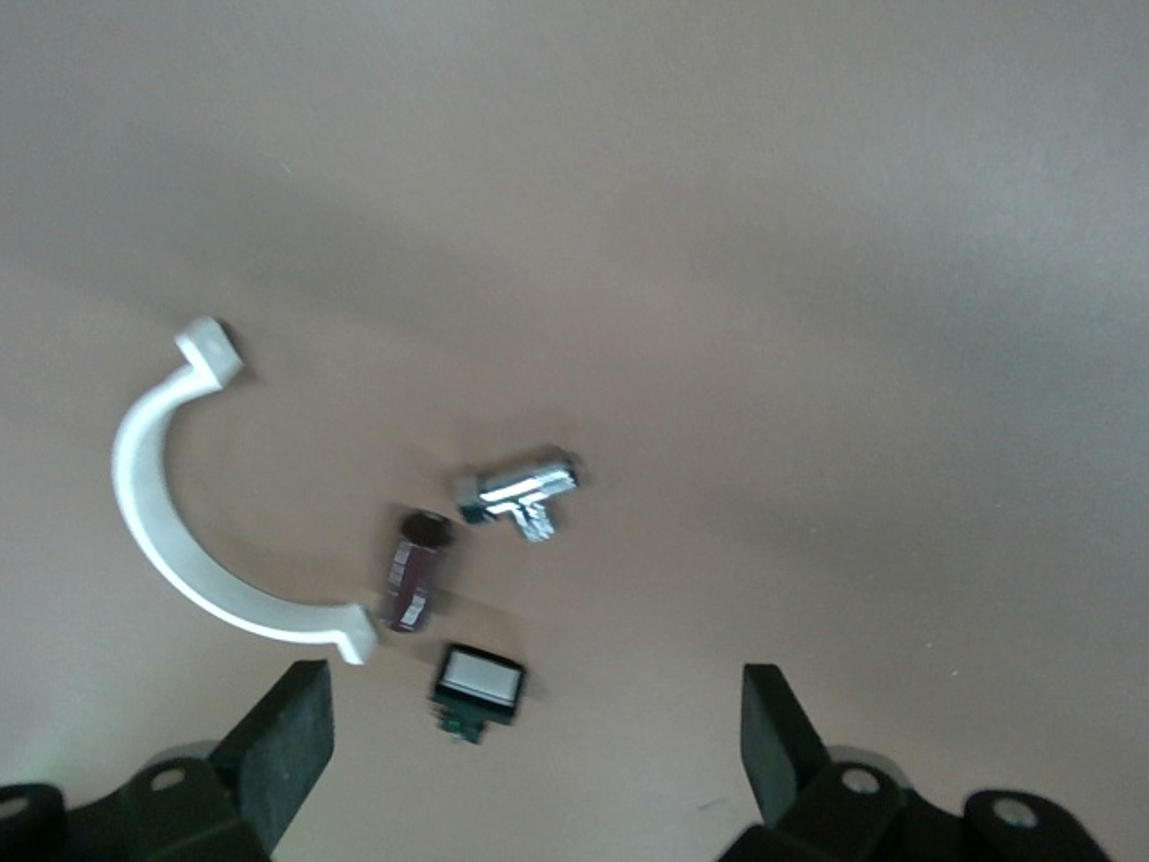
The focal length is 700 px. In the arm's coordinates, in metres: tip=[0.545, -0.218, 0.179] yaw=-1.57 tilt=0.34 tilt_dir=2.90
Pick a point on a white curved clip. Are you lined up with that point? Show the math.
White curved clip: pixel (149, 512)
Going straight down, the gripper lands at: (590, 410)
Error right in the image ~ -0.235 m
Error up in the image ~ -0.058 m
Image right, in the arm's axes = (cos(yaw), sin(yaw)) = (cos(-1.57), sin(-1.57)) = (0.001, -1.000)
Image up, in the arm's axes = (-sin(yaw), cos(yaw)) = (1.000, 0.001)
Move = error right * image right + error up * image up = -0.235 * (0.001, -1.000) + (-0.058) * (1.000, 0.001) = (-0.058, 0.235) m
Goal = tip + move = (0.545, -0.218) + (-0.058, 0.235) = (0.487, 0.017) m
Distance to move = sqrt((-0.058)**2 + 0.235**2) = 0.242 m
Lined up (within 0.02 m)? 0.242 >= 0.02, so no
